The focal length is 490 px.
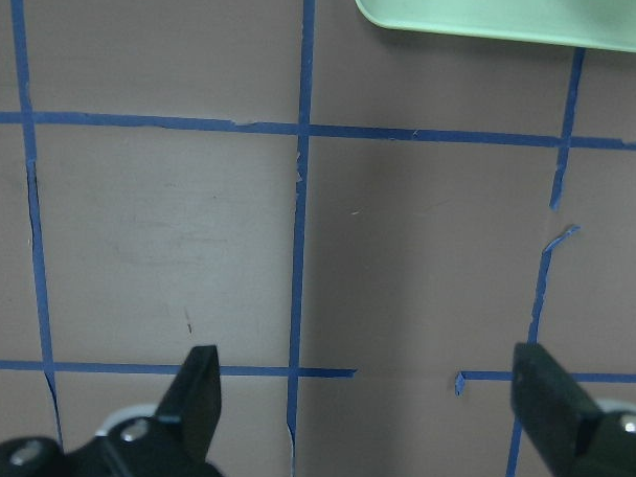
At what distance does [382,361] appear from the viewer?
49.0 cm

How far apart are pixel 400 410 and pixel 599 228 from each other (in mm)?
267

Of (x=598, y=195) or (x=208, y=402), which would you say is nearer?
(x=208, y=402)

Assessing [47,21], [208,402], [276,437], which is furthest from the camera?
[276,437]

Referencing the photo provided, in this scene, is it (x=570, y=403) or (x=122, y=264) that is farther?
(x=122, y=264)

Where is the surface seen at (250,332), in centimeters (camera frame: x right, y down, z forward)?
(-6.6, 9.1, 47.8)

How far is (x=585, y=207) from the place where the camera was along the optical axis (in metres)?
0.46

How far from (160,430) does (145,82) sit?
380 mm

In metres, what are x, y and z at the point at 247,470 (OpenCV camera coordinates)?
(-0.074, 0.244, 0.516)

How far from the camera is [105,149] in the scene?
0.43 meters

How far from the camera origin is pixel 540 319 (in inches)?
19.04

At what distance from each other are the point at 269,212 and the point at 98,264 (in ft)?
0.54

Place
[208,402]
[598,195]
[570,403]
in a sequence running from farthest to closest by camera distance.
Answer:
[598,195] → [208,402] → [570,403]

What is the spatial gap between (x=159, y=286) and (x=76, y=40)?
22.3cm

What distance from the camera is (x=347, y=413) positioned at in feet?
1.65

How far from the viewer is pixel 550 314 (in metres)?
0.48

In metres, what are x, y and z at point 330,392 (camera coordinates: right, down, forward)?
(0.012, 0.157, 0.497)

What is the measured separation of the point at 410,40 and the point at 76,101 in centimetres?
29.0

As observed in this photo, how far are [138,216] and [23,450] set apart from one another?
0.38m

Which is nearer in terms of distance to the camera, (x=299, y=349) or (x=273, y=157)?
(x=273, y=157)

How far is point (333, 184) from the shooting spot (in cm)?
44.6

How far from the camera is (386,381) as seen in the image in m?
0.49

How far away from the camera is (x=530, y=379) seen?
0.13 meters
